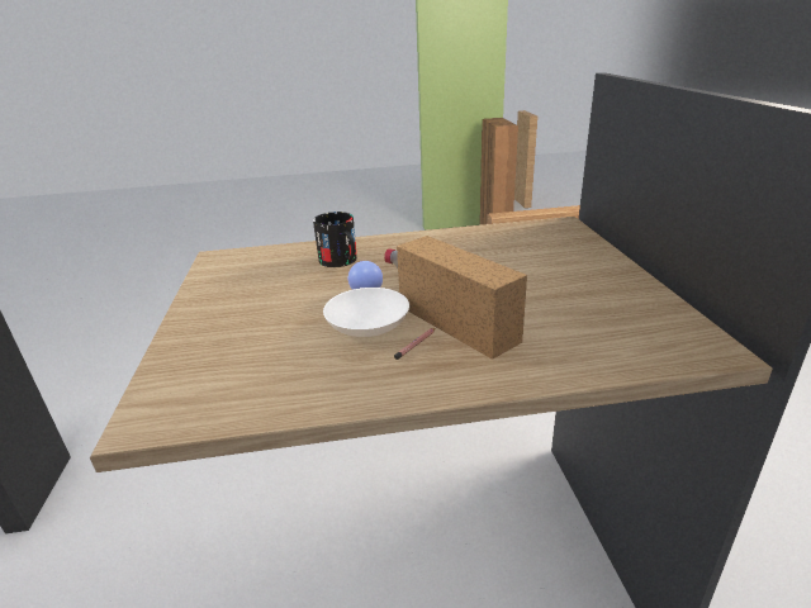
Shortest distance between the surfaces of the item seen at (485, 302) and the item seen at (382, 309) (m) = 0.008
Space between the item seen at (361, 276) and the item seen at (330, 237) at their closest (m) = 0.074
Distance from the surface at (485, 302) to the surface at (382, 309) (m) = 0.237
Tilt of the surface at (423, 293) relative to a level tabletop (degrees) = 90
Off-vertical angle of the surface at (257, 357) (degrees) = 90
